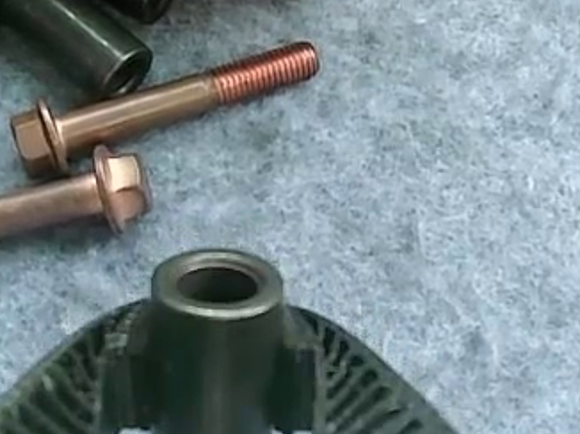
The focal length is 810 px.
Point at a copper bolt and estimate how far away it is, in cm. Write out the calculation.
Pixel: (50, 141)
Opposite edges: (19, 149), (296, 43)
Size in the image = √((296 - 19)² + (149 - 43)²) = 297 px
Real size ≈ 7.1 cm
Depth = focal length · real size / size in the image = 810 · 7.1 / 297 = 19.4 cm
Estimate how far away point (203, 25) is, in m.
0.208
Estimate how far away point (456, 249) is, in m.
0.192
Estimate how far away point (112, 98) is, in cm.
19.0
